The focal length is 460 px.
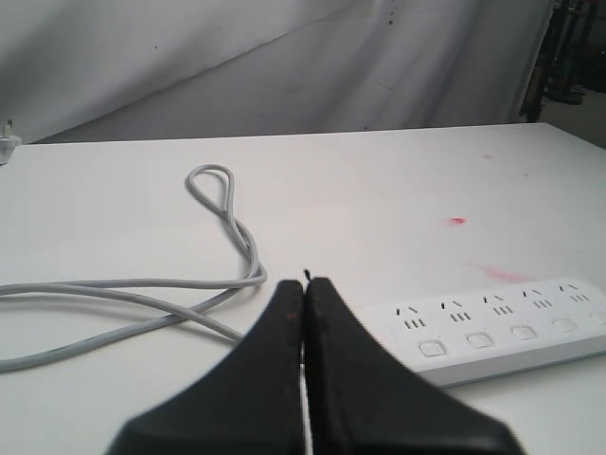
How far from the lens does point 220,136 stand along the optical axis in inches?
41.40

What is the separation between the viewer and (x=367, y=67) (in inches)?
45.23

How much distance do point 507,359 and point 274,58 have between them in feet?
2.732

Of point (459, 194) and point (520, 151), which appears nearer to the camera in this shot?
point (459, 194)

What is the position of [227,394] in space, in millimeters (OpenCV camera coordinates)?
(-10, 27, 66)

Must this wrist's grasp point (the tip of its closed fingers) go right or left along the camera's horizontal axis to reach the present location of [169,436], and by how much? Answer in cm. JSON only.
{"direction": "left", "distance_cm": 1.7}

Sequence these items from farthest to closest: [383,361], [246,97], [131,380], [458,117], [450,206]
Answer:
[458,117], [246,97], [450,206], [131,380], [383,361]

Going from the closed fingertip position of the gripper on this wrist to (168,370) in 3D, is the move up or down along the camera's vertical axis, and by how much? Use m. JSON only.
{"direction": "down", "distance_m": 0.086}

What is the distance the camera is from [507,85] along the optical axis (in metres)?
1.345

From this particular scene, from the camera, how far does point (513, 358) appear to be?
0.345m

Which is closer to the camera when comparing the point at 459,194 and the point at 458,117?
the point at 459,194

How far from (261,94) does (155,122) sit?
0.791 feet

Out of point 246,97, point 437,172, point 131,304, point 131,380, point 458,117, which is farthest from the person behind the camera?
point 458,117

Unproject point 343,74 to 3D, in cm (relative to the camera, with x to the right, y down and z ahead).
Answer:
(10.2, -31.9, 112.7)

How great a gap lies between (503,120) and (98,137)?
1.126 m

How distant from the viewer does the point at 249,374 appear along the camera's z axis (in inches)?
2.85

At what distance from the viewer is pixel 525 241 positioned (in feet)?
1.856

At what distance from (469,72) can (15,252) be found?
117.7 centimetres

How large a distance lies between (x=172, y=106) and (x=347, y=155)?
1.406ft

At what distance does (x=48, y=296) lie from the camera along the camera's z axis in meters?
0.387

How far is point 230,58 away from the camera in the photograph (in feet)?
3.190

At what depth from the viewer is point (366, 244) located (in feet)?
1.685

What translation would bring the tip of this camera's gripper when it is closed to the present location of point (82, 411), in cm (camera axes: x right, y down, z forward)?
(-14.2, 10.0, 18.3)

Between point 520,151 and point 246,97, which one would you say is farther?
point 246,97

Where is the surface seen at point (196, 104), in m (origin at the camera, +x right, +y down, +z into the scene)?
(-0.221, -0.215, 0.988)

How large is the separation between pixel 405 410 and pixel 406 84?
1.235 meters

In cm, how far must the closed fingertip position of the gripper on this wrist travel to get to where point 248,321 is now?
27.5
